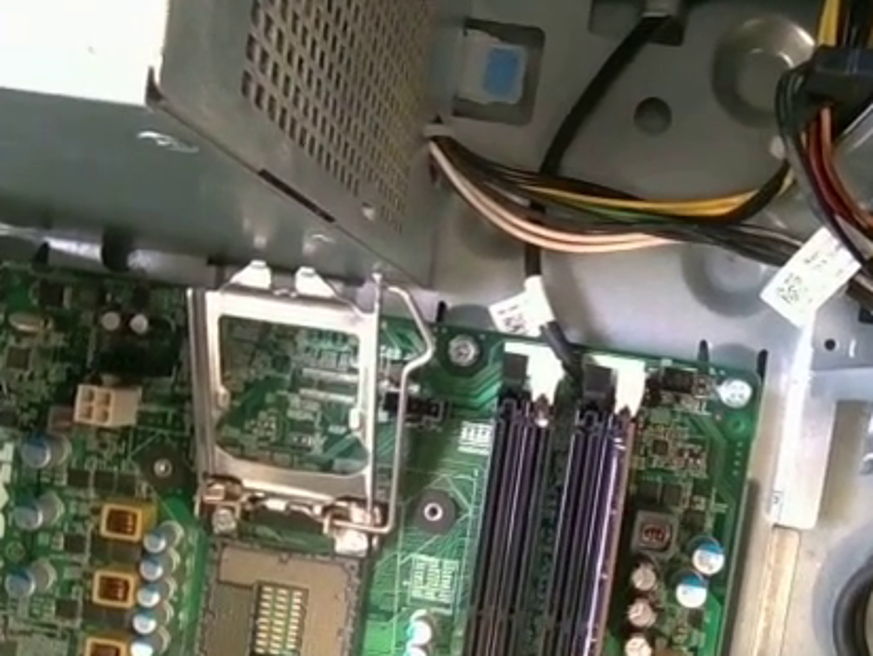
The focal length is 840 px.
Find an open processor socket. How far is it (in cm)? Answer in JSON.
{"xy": [284, 618], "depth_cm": 22.4}
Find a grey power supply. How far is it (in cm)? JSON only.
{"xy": [316, 62], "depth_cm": 12.0}
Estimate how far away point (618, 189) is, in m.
0.22
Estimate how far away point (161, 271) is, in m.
0.23
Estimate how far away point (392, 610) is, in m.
0.22
